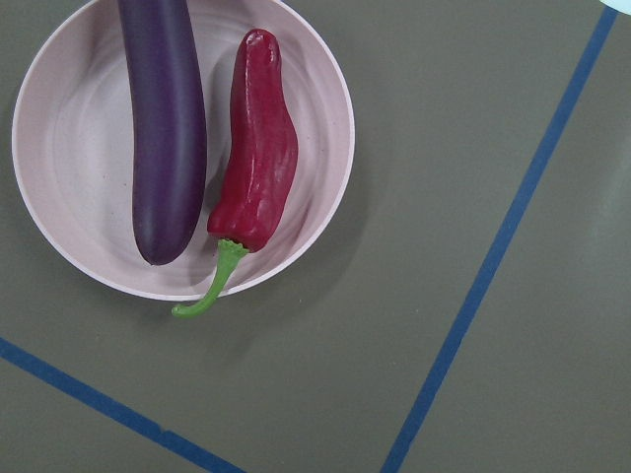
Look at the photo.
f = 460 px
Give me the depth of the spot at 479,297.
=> 29.5 cm
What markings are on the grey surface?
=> The grey surface is marked with straight dark blue lines.
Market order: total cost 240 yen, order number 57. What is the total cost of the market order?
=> 240 yen
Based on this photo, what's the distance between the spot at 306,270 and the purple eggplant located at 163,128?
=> 11.9 cm
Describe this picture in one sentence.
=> A purple eggplant and a red pepper with a green stem lie in a pale pink bowl on a grey surface with blue lines.
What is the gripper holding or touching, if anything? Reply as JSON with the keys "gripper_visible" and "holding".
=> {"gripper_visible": false, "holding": null}
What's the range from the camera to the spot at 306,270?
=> 29.1 cm
